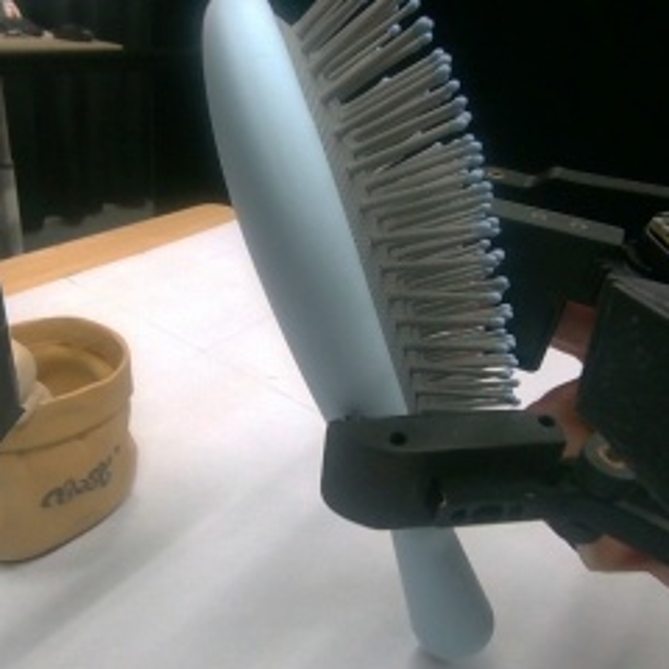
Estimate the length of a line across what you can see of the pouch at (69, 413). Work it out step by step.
True span: about 10.5 cm
Opposite edges: (25, 558), (97, 323)
Span in the image = sqrt((97 - 25)^2 + (558 - 323)^2) = 246 px
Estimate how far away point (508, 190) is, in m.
0.176
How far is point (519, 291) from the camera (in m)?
0.165
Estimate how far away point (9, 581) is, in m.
0.248
